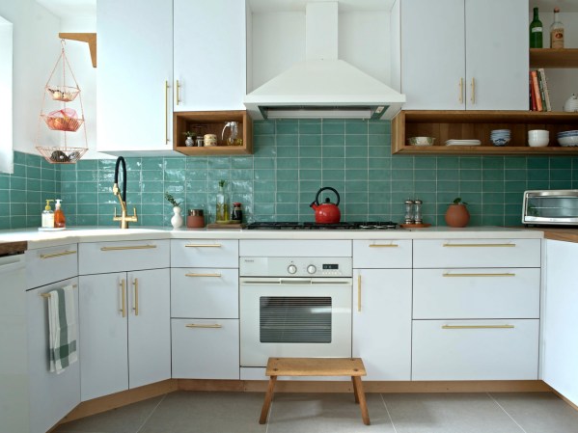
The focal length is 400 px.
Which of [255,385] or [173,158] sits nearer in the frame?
[255,385]

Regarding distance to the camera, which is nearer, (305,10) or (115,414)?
(115,414)

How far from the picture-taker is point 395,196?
2.89 m

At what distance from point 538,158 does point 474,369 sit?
162 centimetres

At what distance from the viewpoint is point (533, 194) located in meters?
2.55

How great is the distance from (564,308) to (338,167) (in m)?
1.61

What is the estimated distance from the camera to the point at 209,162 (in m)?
2.94

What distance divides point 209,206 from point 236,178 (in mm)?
288

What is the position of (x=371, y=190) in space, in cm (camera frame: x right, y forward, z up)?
(60, 290, 19)

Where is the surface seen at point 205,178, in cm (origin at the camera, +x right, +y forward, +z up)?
(-62, 294, 28)

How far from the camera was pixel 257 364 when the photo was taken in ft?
7.52

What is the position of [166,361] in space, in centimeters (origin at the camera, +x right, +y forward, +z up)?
(-71, 230, -83)

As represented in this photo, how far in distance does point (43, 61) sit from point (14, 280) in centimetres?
197

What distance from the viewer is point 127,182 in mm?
2974

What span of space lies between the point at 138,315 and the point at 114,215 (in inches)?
41.4

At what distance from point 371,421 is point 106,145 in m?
2.27

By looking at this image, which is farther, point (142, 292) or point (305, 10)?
point (305, 10)

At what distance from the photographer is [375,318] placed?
2264mm

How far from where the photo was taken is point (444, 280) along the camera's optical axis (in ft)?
7.43

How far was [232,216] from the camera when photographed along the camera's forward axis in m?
2.84

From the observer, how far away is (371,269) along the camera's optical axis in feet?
7.43
